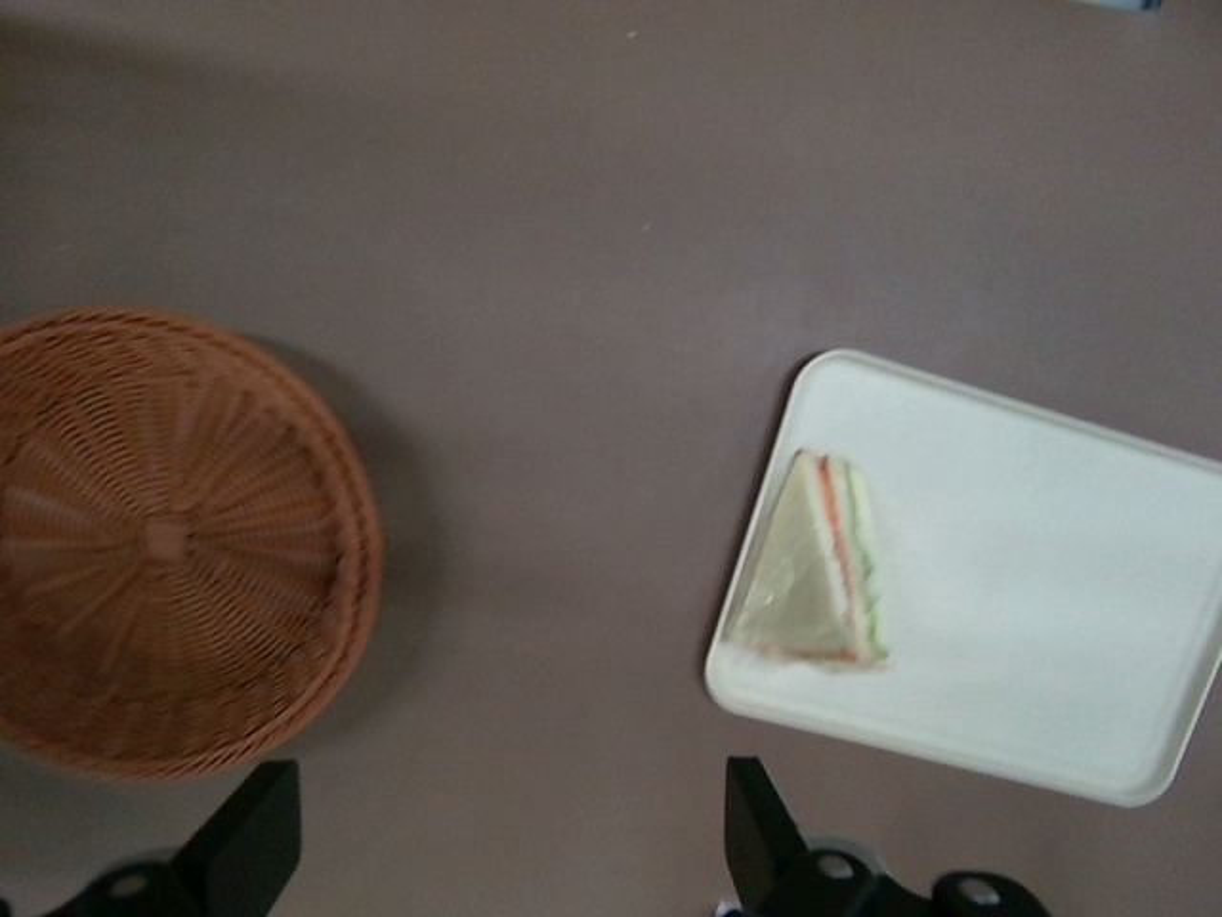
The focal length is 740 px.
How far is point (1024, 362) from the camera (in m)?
0.52
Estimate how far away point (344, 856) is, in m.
0.52
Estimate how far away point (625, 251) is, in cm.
49.4
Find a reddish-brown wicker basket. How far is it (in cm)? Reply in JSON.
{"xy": [163, 545], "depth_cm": 48.5}
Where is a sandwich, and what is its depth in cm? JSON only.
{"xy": [820, 595], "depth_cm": 52.2}
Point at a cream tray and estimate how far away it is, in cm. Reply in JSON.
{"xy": [1070, 554], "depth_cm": 53.9}
